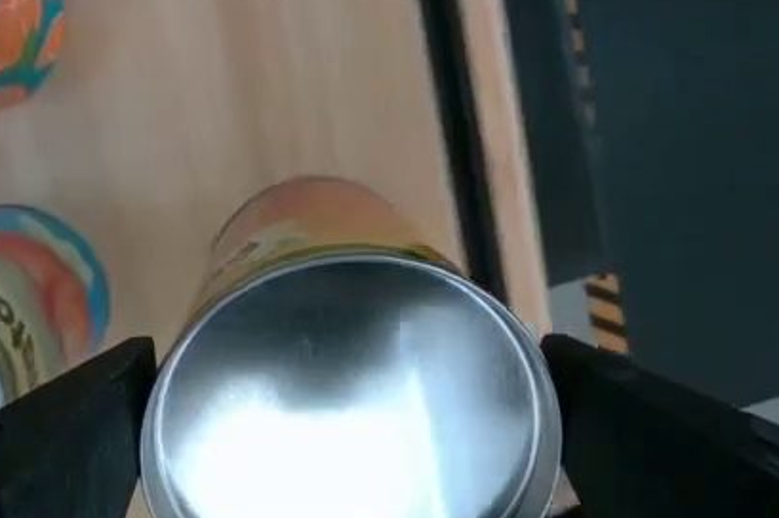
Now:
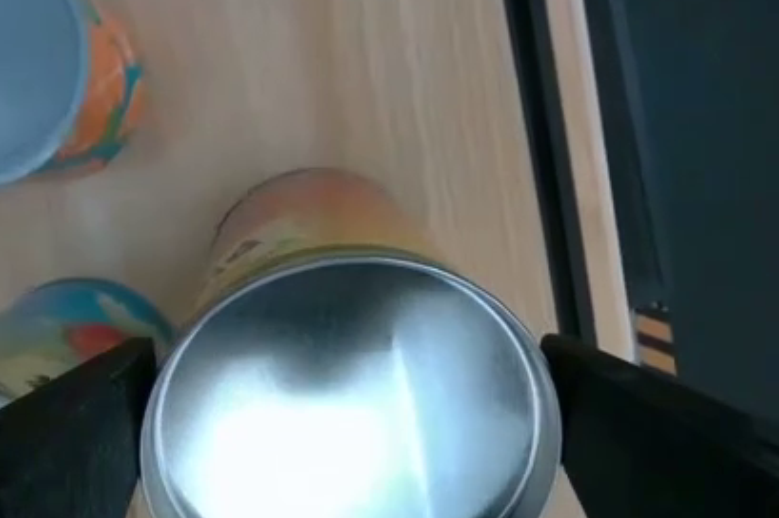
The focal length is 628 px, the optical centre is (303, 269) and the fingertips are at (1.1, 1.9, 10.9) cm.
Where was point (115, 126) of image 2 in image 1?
[33, 53]
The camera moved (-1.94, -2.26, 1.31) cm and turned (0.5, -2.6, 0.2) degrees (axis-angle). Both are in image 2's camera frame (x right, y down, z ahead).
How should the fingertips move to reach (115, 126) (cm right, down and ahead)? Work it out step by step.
In image 1: (33, 53)
Lens distortion: small
With the camera's turn undone = (33, 53) rotated by (-0.5, 2.6, -0.2) degrees = (66, 64)
Shift in y = 64 - 126 = -62 px
Pixels from centre = 64 - 269 = -205 px
Depth = (focal length * move down - pixels from centre * move ahead) / shift = (628 * (-2.26) - (-205) * 1.31) / (-62) = (-1419.28 - (-268.55)) / (-62) = -1150.73 / (-62) = 18.6 cm
Right of the camera = (x - centre x) * depth / focal length = (115 - 303) * 18.6 / 628 = -5.6 cm
Down from the camera = (y - centre y) * depth / focal length = (126 - 269) * 18.6 / 628 = -4.2 cm
Offset = (right, down, depth) - fingertips = (-5.6, -4.2, 18.6) - (1.1, 1.9, 10.9) = (-6.7, -6.1, 7.7) cm
If I closed now, would that point be between the fingertips? no
